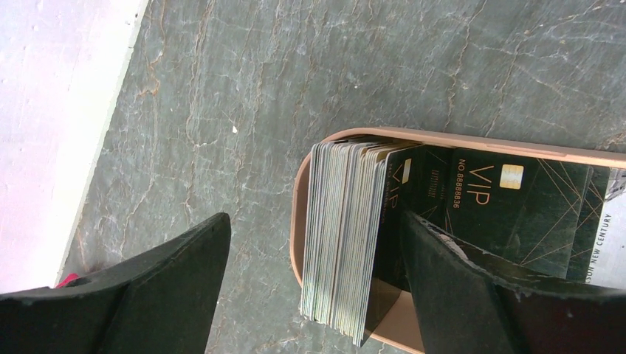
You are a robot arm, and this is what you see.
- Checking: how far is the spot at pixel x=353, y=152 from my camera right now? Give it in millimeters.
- It's roughly 125 millimeters from the lens.
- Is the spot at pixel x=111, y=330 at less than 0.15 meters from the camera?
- yes
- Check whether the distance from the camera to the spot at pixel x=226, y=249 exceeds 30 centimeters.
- no
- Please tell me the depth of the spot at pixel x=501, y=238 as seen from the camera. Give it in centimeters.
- Roughly 15.4 centimeters from the viewpoint.
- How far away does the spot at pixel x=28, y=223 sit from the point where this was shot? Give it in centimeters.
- About 34.0 centimeters.
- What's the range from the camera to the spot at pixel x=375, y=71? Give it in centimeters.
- Around 17.6 centimeters.
